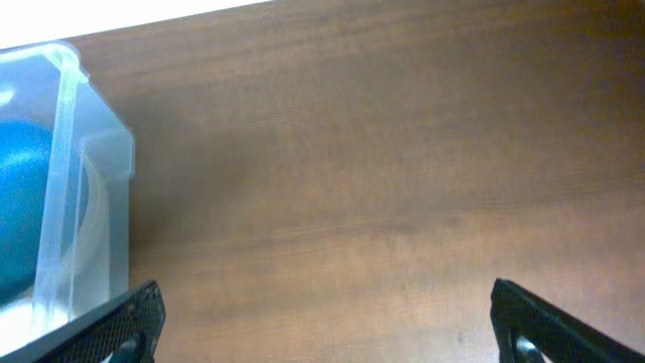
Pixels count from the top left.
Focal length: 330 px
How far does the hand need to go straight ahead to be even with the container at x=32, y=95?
About 29.0 cm, forward only.

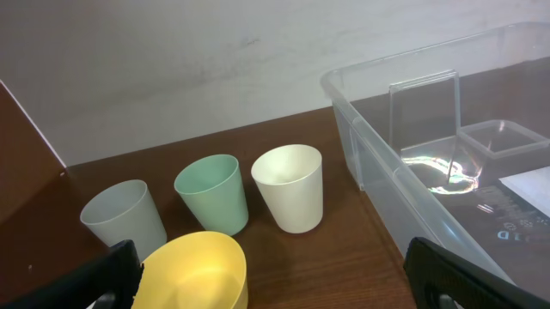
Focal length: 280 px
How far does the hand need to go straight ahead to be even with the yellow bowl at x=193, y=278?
About 13.7 cm, forward only.

